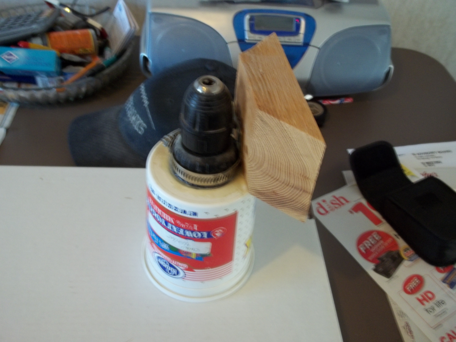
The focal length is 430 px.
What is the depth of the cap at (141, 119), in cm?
54.5
